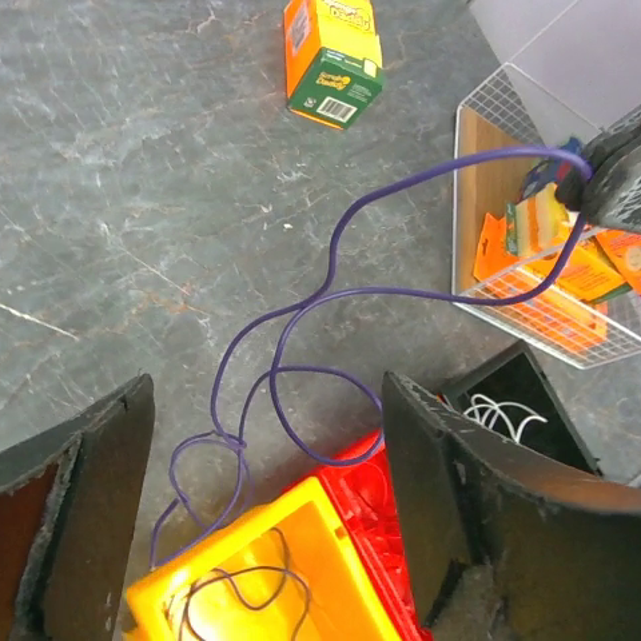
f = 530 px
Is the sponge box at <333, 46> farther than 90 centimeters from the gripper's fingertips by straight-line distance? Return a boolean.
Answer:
false
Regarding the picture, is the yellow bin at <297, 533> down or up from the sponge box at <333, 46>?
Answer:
down
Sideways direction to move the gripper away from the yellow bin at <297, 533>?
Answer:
left
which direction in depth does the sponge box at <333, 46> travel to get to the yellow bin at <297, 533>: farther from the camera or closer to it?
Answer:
closer
